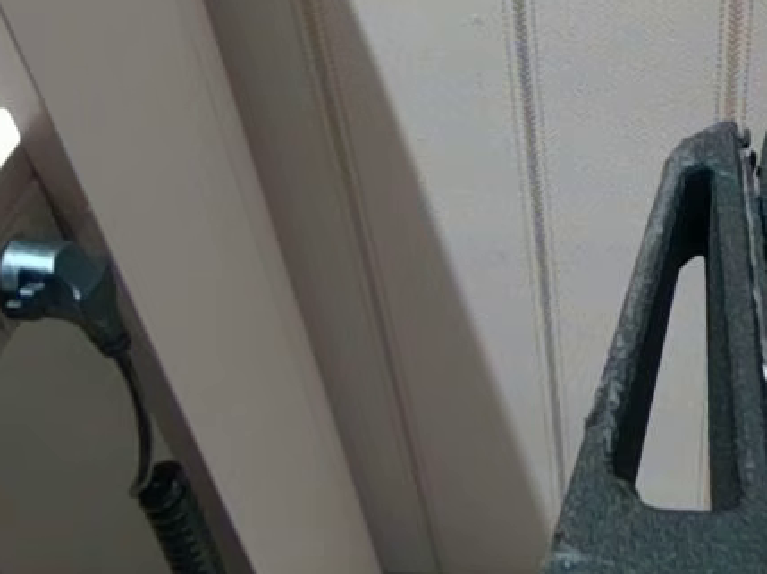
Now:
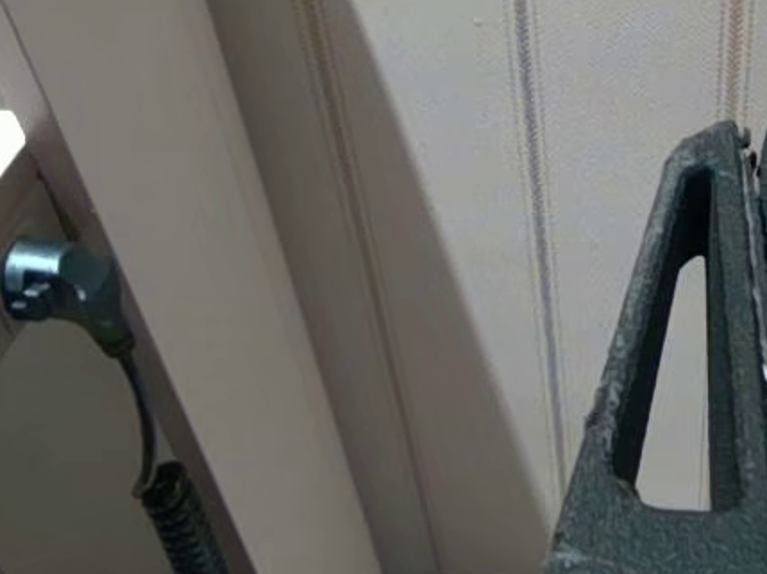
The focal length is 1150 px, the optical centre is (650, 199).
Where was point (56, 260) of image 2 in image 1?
[51, 259]
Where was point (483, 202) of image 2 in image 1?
[481, 200]
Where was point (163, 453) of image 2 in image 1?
[160, 452]
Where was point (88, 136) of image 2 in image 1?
[84, 135]
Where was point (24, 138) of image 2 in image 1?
[18, 136]
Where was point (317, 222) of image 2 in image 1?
[314, 220]
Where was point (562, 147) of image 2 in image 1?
[560, 144]
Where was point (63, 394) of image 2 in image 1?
[60, 392]
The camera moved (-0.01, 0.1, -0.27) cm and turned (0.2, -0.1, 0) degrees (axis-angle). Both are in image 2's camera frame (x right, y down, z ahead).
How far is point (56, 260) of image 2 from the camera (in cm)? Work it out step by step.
Match in image 1: (51, 259)
Lens distortion: small
With the camera's turn undone = (51, 259) rotated by (-0.2, 0.1, 0) degrees = (53, 263)
Parallax in x = 53 - 56 = -3 px, too small to triangulate
Depth by eye ≈ 46.1 cm
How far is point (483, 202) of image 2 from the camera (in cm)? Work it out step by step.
Match in image 1: (481, 200)
Lens distortion: small
With the camera's turn undone = (481, 200) rotated by (-0.2, 0.1, 0) degrees = (483, 204)
Parallax in y = 204 - 202 = 2 px, too small to triangulate
Depth by eye ≈ 72.7 cm
